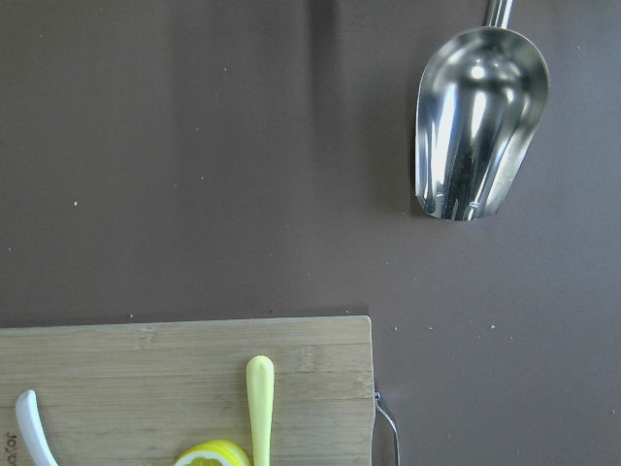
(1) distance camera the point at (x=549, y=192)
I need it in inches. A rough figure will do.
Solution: 15 inches.
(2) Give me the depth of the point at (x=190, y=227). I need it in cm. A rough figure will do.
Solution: 39 centimeters.
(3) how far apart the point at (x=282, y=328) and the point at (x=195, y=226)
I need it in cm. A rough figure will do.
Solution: 12 centimeters.
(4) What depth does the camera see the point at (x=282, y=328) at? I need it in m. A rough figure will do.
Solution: 0.37 meters.
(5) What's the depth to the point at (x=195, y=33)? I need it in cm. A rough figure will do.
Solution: 39 centimeters.
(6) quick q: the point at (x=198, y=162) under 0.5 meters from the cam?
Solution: Yes.
